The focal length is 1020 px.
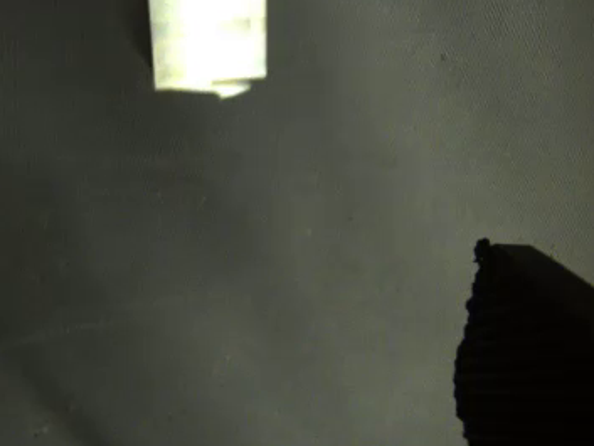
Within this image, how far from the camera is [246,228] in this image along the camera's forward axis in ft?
0.79

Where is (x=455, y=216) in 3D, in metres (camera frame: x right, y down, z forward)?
(0.038, -0.002, 0.248)

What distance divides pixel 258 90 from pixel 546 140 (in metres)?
0.07

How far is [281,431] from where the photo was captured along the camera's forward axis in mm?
269

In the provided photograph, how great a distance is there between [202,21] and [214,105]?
20 mm

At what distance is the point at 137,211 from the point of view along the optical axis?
234 millimetres

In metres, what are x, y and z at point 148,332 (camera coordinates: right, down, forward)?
(-0.036, 0.027, 0.249)

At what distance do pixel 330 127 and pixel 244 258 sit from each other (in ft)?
0.12

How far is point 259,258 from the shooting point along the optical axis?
24.5 centimetres

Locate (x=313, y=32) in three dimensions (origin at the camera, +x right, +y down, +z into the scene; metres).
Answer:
(0.004, -0.041, 0.221)

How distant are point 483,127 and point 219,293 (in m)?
0.07

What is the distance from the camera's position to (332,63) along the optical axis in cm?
22.5

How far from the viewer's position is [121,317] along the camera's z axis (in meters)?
0.25

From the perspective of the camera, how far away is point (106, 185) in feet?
0.75

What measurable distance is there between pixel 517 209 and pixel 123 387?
106mm

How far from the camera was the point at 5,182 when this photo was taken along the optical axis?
0.739 ft

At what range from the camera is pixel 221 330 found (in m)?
0.25
